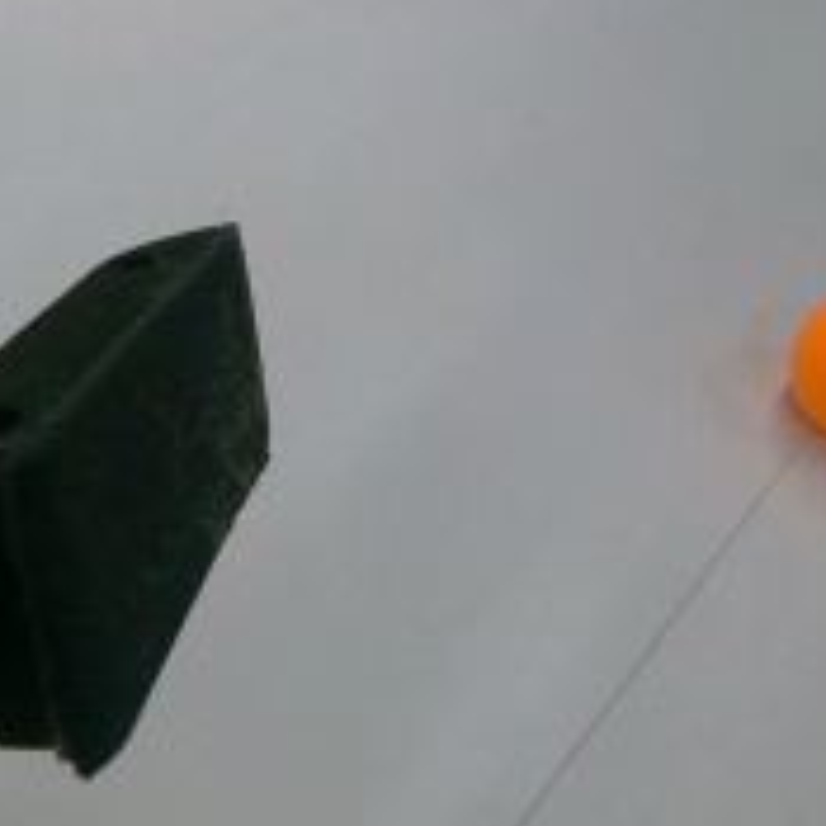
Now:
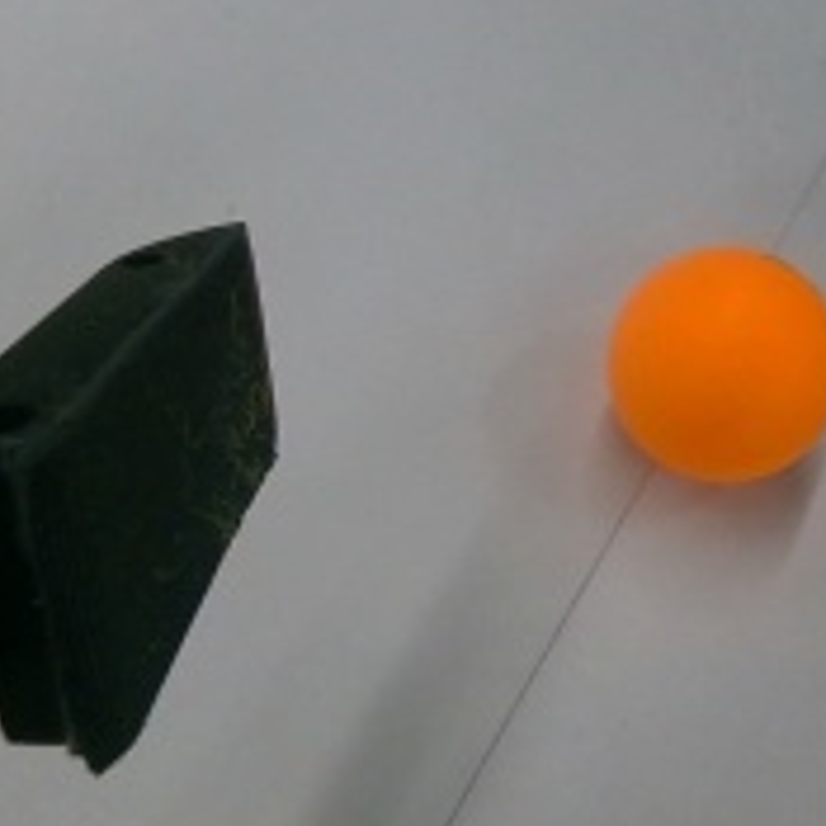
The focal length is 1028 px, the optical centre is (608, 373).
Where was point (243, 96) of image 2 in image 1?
[546, 179]
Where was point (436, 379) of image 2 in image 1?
[671, 363]
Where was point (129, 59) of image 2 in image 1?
[475, 147]
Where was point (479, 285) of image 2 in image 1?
[697, 311]
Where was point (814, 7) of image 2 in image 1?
out of view
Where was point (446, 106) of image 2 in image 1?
[675, 200]
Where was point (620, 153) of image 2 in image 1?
[789, 243]
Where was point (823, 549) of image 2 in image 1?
out of view
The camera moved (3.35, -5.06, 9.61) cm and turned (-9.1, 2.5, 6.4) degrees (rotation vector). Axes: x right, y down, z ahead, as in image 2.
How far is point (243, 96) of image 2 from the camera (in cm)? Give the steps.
Same point in image 1: (546, 179)
Lens distortion: small
Without the rotation = (546, 179) rotated by (9.1, -2.5, -6.4) degrees = (465, 14)
Shift in x = 465 - 243 = 222 px
Pixels from centre = 465 - 608 = -143 px
Depth = (focal length * move right - pixels from centre * move ahead) / shift = (1028 * 3.35 - (-143) * 9.61) / 222 = (3443.8 - (-1374.23)) / 222 = 4818.03 / 222 = 21.7 cm
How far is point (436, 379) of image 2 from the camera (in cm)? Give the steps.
Same point in image 1: (671, 363)
Lens distortion: small
Without the rotation = (671, 363) rotated by (9.1, -2.5, -6.4) degrees = (616, 194)
Shift in y = 194 - 379 = -185 px
Pixels from centre = 194 - 373 = -179 px
Depth = (focal length * move down - pixels from centre * move ahead) / shift = (1028 * (-5.06) - (-179) * 9.61) / (-185) = (-5201.68 - (-1720.19)) / (-185) = -3481.49 / (-185) = 18.8 cm
